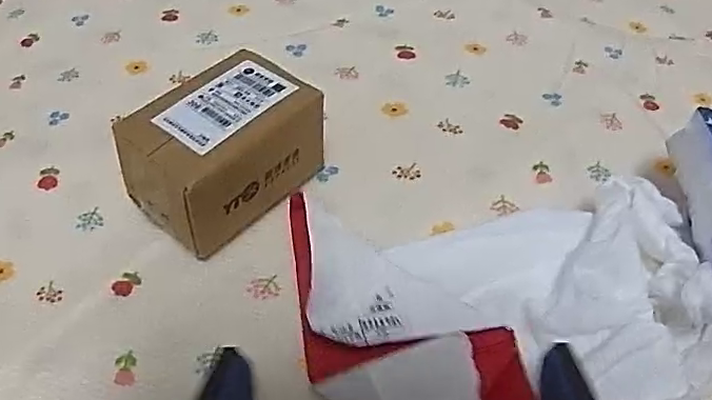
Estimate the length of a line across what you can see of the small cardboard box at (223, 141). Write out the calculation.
Real span ≈ 3.9 cm
Edges: (180, 85), (272, 205)
Span in the image = √((272 - 180)² + (205 - 85)²) = 151 px
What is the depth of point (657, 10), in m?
0.263
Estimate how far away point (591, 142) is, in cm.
19.8
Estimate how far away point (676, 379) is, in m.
0.124
